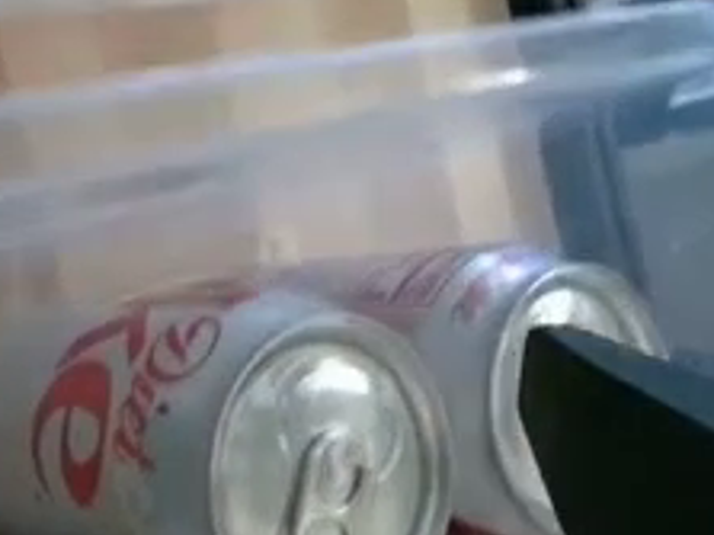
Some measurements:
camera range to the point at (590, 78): 20.3 centimetres
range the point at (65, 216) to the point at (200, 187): 4.8 centimetres
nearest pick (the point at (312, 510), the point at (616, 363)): the point at (616, 363)
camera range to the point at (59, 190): 28.8 centimetres
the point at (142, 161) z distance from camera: 30.7 centimetres
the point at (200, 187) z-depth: 32.1 centimetres
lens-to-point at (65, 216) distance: 28.8 centimetres
